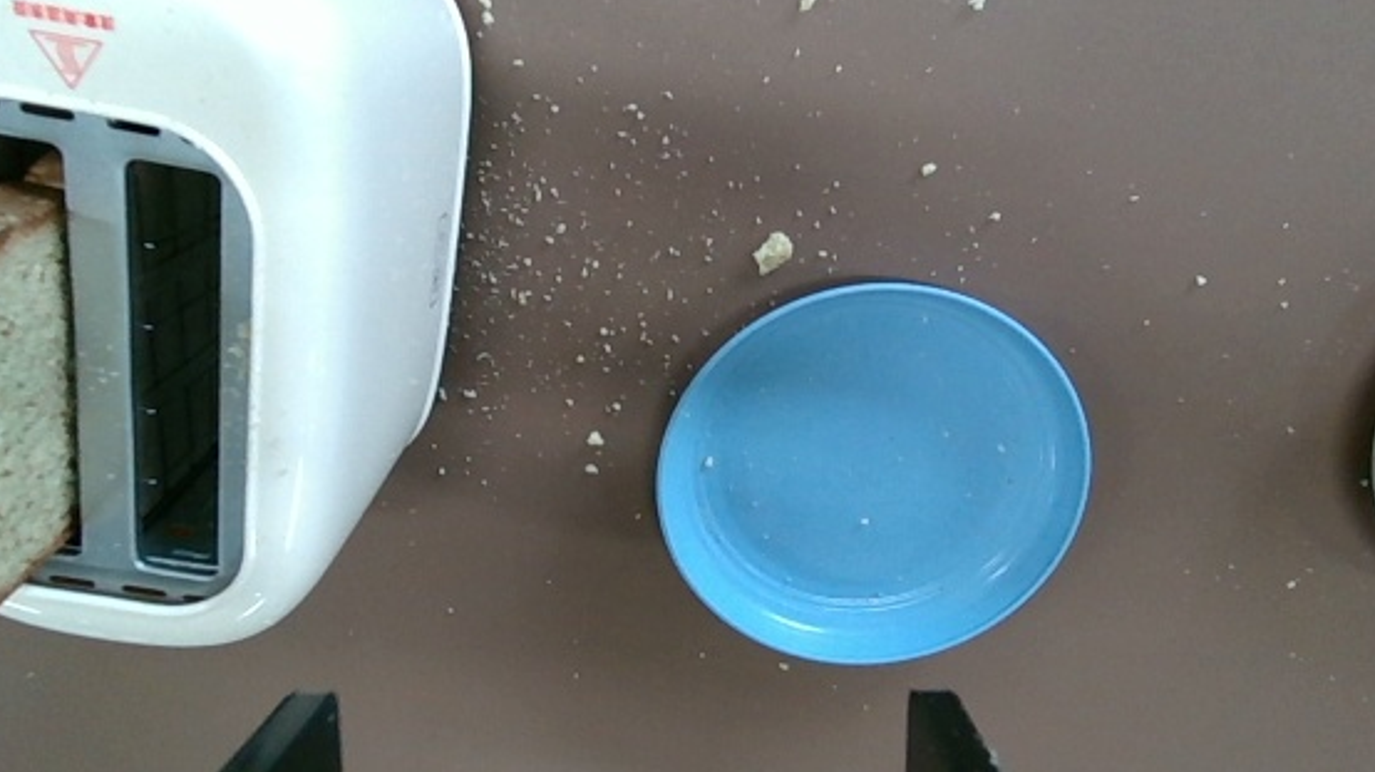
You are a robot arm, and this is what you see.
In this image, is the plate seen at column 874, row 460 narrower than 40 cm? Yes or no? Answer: Yes
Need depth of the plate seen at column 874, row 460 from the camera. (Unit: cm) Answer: 45 cm
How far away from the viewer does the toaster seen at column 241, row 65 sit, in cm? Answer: 24 cm
